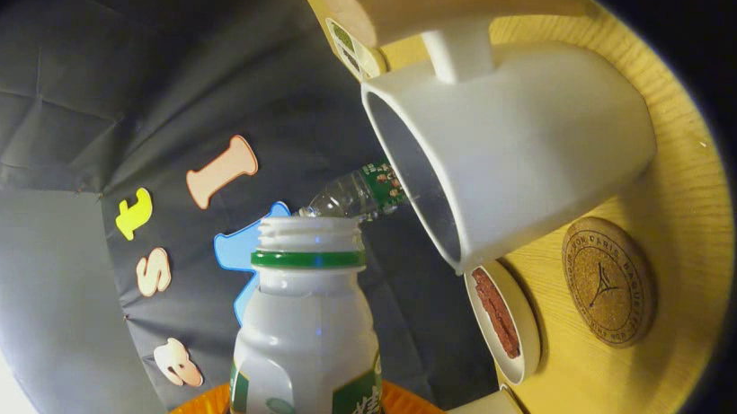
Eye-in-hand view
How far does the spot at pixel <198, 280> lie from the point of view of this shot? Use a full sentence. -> From the lens, the spot at pixel <198, 280> is about 33.1 in away.
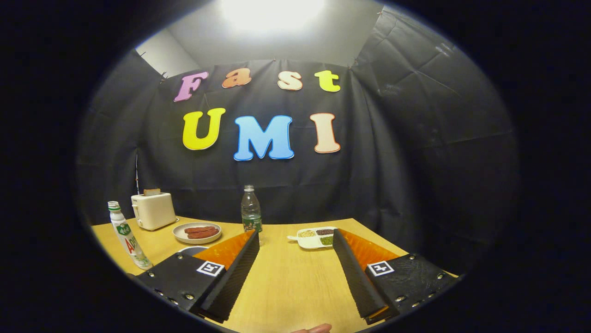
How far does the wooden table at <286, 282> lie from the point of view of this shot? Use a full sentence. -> From the lens, the wooden table at <286, 282> is about 9.1 in away.
